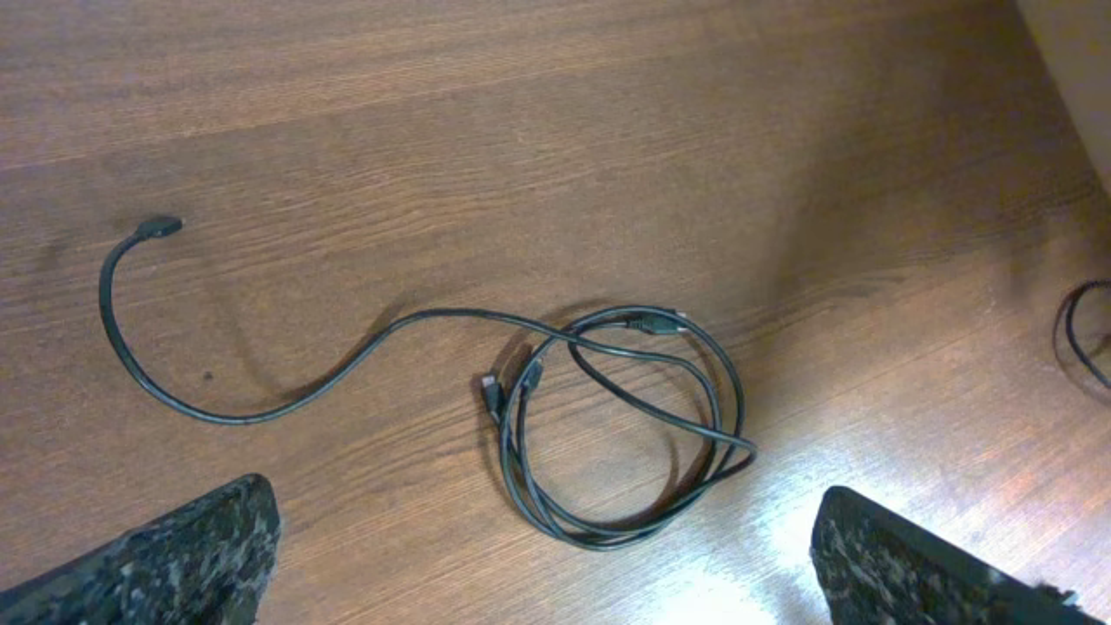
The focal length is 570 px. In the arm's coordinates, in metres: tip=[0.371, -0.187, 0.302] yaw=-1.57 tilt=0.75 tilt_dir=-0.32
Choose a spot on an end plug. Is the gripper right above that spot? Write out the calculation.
End plug: pixel (162, 228)
Going straight down, the gripper lands at: (422, 469)
Offset right in the picture ≈ -0.178 m
Offset up in the picture ≈ 0.151 m
Picture right, in the arm's axes = (cos(yaw), sin(yaw)) = (cos(-1.57), sin(-1.57)) = (0.001, -1.000)
Picture up, in the arm's axes = (-sin(yaw), cos(yaw)) = (1.000, 0.001)
Move = offset right × picture right + offset up × picture up = -0.178 × (0.001, -1.000) + 0.151 × (1.000, 0.001) = (0.151, 0.178) m
New position = tip + move = (0.371, -0.187) + (0.151, 0.178) = (0.522, -0.009) m
Length of the move = √(0.151² + 0.178²) = 0.233 m
Lined up (within 0.02 m)? 0.233 ≥ 0.02, so no
